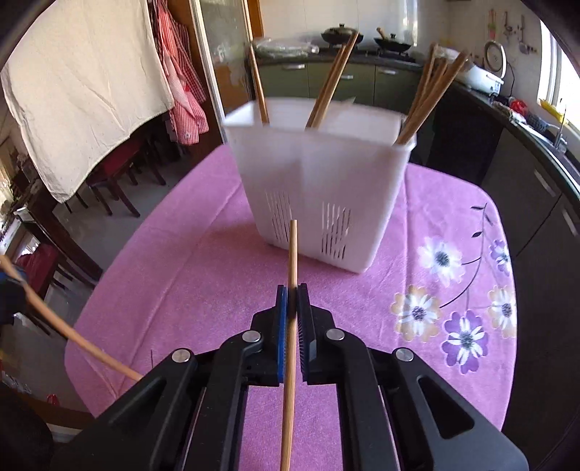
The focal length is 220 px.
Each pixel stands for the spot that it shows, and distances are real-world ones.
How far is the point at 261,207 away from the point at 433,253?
215mm

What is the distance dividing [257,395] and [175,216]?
28.9 cm

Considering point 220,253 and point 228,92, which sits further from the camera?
point 228,92

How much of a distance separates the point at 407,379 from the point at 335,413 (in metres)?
0.146

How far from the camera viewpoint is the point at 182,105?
2.880 ft

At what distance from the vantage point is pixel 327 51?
1236mm

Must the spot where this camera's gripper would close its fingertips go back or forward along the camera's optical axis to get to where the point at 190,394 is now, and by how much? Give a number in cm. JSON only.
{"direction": "back", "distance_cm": 7.3}

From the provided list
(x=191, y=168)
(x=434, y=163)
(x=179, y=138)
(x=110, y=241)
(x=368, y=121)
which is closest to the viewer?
(x=368, y=121)

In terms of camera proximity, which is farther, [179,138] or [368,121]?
[179,138]

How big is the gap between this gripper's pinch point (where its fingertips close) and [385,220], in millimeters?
96

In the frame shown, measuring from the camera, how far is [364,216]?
0.165 meters

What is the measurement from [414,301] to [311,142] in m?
0.191

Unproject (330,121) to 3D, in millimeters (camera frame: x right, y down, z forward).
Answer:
(35, -98, 166)

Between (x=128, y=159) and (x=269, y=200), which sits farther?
(x=128, y=159)

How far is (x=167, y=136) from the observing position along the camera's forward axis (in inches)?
70.39

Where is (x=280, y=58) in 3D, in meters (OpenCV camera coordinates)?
(-0.051, -1.258, 1.175)

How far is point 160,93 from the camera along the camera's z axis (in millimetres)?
807

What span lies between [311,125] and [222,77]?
122.2cm

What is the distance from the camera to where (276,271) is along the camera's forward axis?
0.249 m

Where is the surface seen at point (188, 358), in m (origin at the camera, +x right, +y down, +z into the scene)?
(-0.035, 0.042, 0.064)

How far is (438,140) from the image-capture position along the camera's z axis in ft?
3.503

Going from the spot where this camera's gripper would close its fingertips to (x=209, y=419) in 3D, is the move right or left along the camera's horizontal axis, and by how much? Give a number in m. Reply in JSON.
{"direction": "left", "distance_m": 0.022}

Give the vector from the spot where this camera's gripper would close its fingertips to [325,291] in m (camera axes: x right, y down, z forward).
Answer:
(0.038, 0.018, 0.099)

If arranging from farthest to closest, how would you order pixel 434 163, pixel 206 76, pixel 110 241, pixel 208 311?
1. pixel 110 241
2. pixel 434 163
3. pixel 206 76
4. pixel 208 311

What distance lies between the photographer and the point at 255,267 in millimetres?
256

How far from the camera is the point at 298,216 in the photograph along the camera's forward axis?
0.202 m

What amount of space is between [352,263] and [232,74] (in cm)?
140.7
